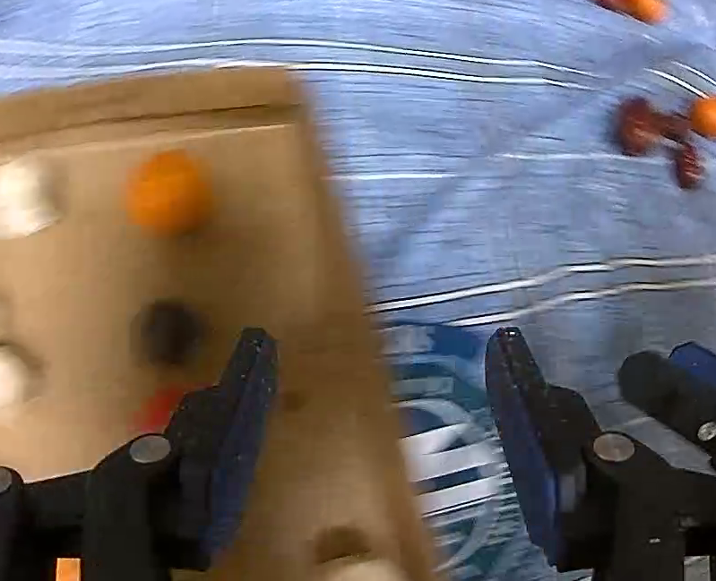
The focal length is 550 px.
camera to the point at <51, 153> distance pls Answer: around 233 millimeters
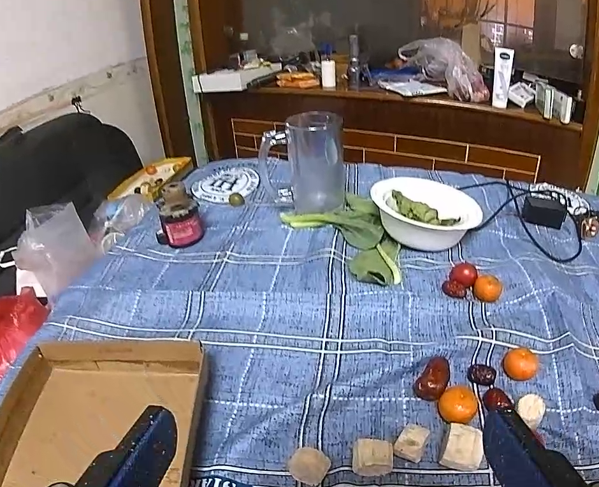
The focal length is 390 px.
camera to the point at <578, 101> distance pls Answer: around 780 millimeters
